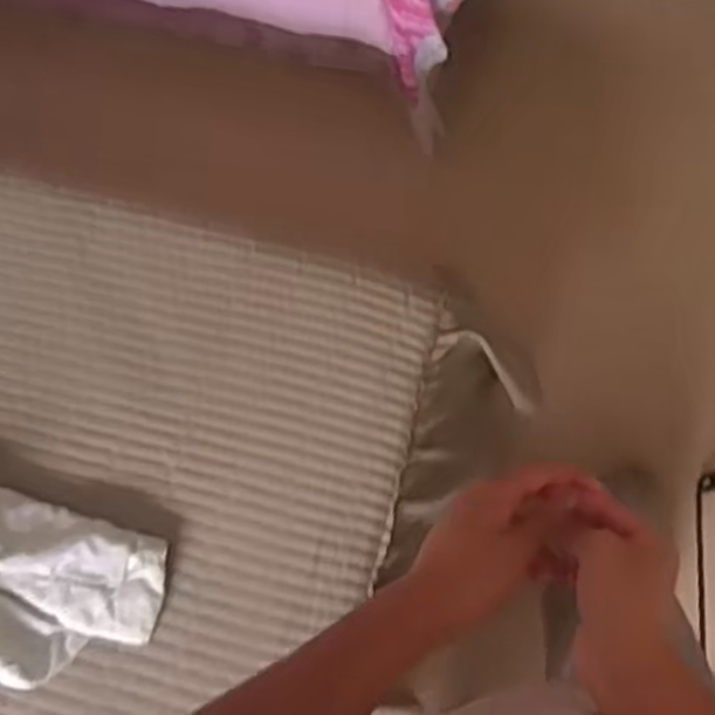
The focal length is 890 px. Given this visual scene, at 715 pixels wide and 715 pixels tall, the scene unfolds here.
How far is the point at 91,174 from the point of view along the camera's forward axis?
5.527 feet

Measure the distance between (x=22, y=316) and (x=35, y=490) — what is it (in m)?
0.207

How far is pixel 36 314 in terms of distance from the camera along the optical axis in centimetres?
113.8

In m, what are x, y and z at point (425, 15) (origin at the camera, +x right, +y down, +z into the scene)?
(0.102, -0.520, 1.299)

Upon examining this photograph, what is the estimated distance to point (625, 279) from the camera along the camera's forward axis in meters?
1.904

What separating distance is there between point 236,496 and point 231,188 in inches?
39.23

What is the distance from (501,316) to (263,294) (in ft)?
3.221

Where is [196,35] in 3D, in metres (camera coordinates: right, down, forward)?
(-0.297, -0.606, 1.673)

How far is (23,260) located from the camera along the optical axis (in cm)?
115.7

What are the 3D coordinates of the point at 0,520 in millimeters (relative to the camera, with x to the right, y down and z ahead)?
(-364, 161, 1060)

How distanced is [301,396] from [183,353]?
5.85 inches

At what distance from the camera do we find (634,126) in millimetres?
2022

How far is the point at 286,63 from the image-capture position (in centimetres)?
178.5

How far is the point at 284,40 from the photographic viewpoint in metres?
1.726

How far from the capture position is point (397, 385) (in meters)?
1.046

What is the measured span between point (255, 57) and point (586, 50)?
0.810 m

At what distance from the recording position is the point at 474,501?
1.774 ft
